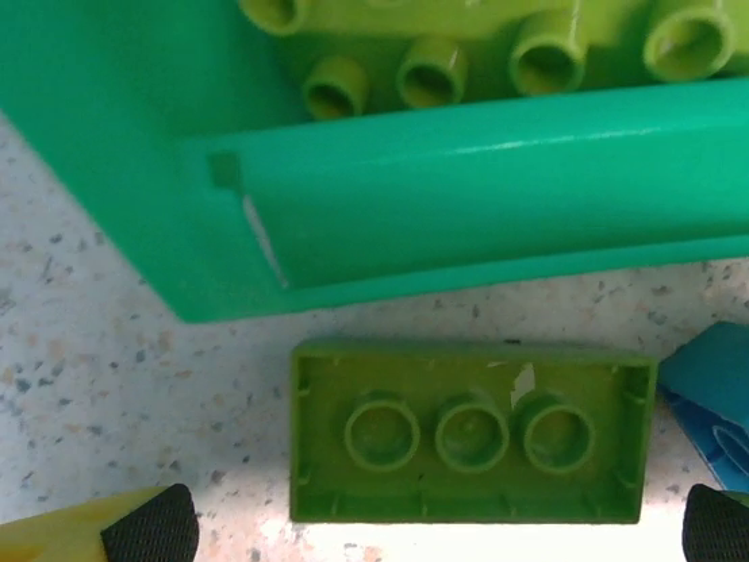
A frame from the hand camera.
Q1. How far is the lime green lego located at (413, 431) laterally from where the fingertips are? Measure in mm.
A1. Something like 5 mm to the left.

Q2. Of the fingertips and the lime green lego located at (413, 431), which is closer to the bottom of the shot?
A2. The fingertips are closer to the bottom edge than the lime green lego located at (413, 431).

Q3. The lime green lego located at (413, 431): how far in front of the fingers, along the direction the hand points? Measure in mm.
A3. 6 mm ahead.

